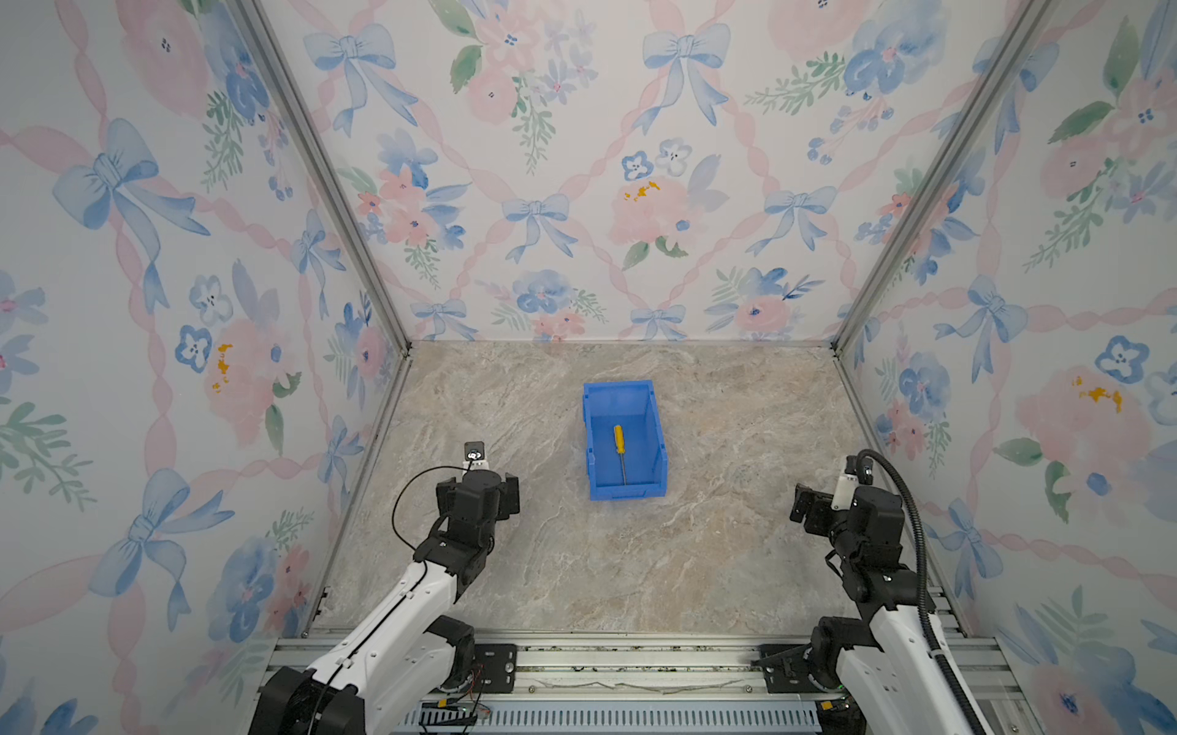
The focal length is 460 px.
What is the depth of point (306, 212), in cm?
86.9
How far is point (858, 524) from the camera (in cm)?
63.6
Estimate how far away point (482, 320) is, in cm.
120.7
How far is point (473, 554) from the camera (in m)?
0.620
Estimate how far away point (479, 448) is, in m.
0.757
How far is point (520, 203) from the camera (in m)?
0.965
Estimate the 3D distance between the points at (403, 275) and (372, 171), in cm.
24.7
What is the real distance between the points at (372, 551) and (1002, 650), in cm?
113.1
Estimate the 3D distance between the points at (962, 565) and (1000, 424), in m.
0.278
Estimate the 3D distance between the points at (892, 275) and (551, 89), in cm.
83.9
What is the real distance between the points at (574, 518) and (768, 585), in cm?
38.5
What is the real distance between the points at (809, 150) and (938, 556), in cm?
84.1
